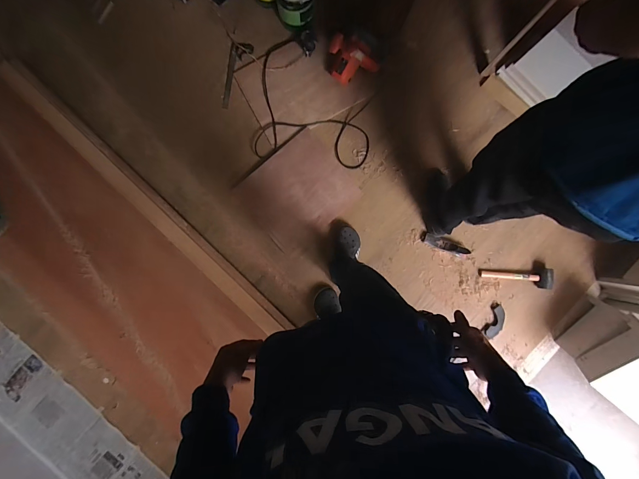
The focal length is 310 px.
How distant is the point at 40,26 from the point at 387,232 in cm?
181.3

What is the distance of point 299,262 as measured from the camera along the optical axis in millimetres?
1433

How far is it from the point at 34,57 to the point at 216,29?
2.677 ft

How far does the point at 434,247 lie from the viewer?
4.665 ft

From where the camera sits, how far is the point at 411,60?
53.17 inches

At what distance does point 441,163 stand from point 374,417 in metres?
1.356

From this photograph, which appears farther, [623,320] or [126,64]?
[126,64]

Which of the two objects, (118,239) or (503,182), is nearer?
(503,182)

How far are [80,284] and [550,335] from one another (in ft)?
7.223

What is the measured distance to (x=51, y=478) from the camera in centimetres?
134.9

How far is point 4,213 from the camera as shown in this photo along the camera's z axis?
1.339 metres

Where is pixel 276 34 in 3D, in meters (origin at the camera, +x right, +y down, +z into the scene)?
(-0.192, -0.915, 1.370)

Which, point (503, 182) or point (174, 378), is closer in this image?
point (503, 182)

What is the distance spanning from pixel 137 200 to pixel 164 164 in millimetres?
204

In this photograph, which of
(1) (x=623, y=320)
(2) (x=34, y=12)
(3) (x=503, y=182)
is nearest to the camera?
(3) (x=503, y=182)

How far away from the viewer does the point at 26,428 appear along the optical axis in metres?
1.400

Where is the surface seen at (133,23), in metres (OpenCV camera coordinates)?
(-0.849, -0.987, 1.398)

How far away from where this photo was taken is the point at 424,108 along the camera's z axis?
1414mm

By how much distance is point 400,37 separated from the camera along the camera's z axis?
131.2 cm

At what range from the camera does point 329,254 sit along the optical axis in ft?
4.660

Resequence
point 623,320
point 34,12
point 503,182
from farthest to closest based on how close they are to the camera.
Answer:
1. point 34,12
2. point 623,320
3. point 503,182

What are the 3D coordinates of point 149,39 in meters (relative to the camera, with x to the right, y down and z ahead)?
(-0.782, -0.923, 1.412)

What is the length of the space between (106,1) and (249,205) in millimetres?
1114
